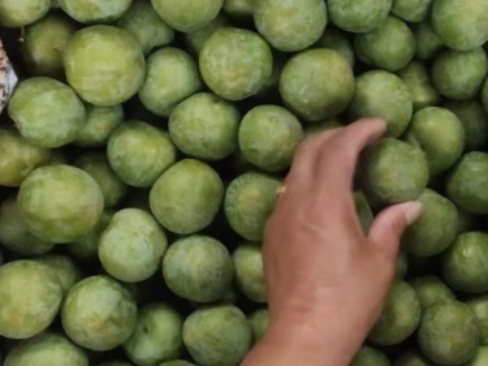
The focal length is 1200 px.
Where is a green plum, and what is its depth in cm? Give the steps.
Position in the image: (60, 202)
Edges: (18, 197), (103, 209)
Apparent span = √((103 − 18)² + (209 − 197)²) = 86 px
True span ≈ 4.8 cm
Distance = focal length × true span ÷ apparent span = 1200 × 4.8 ÷ 86 = 67.0 cm
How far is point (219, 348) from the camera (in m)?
0.689
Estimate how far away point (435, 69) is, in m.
0.748
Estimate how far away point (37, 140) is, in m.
0.685
